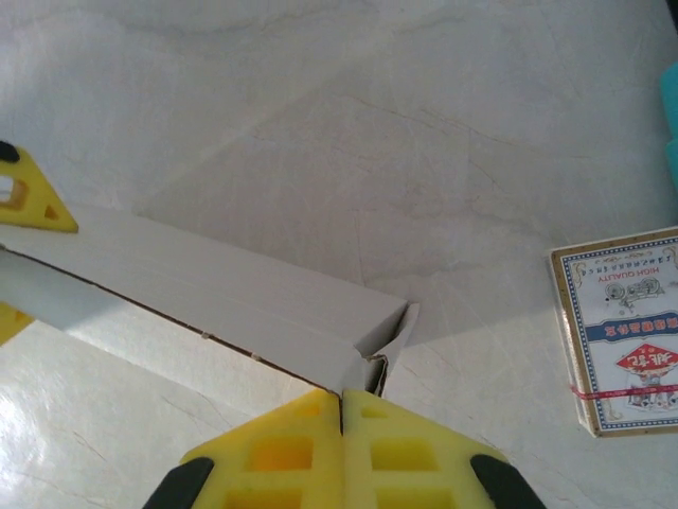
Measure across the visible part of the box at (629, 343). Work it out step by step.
Real size: about 8.7 cm
Opposite edges: (613, 240), (644, 432)
Apparent size = sqrt((644 - 613)^2 + (432 - 240)^2) = 194 px
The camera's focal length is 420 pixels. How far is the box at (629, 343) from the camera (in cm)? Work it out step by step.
Distance from the camera = focal length * real size / apparent size = 420 * 8.7 / 194 = 18.8 cm
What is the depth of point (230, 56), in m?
0.272
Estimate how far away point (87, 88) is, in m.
0.302
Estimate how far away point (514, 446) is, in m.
0.214
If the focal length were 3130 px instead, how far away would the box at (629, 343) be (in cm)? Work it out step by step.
Distance from the camera = focal length * real size / apparent size = 3130 * 8.7 / 194 = 140.4 cm
